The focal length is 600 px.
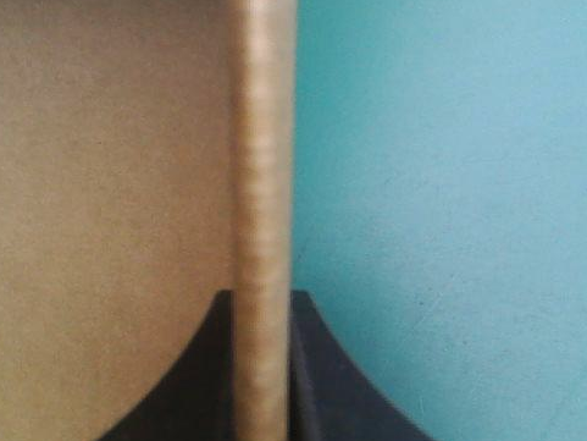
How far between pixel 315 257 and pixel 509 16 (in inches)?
7.95

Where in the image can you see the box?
[51, 154]

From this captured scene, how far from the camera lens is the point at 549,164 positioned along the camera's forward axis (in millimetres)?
373

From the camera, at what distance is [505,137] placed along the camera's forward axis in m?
0.382

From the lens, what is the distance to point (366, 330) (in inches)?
14.70

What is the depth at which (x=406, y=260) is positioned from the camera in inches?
14.87

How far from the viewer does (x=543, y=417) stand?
1.131ft

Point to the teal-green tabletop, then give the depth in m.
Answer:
(477, 154), 0.383 m

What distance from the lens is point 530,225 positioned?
36.8cm

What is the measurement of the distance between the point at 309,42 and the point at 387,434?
0.380 meters

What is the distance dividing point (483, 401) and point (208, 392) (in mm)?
302

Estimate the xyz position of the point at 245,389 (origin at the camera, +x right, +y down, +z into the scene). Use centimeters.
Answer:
(-0.6, 2.0, 7.4)

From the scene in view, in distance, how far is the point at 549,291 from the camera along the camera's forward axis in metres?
0.358

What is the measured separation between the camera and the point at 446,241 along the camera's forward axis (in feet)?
1.232

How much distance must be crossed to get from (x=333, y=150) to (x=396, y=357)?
0.443 ft

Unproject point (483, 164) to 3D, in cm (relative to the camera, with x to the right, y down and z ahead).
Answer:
(11.7, -3.5, 38.1)
